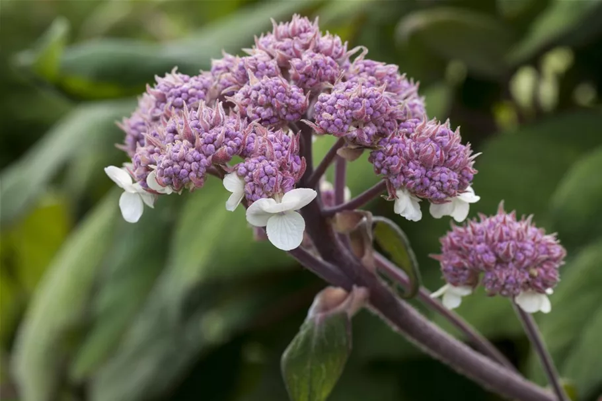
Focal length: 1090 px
The real width of the white sterile floret at (282, 217) is roughly twenty-two millimetres.
The white petal at (286, 230) is roughly fourteen millimetres across.
In the real world, the longest dimension of the hydrangea flower head at (503, 259) is about forty-nine millimetres.
Of the two, the white petal at (286, 230) and the hydrangea flower head at (503, 259), the farther is the hydrangea flower head.
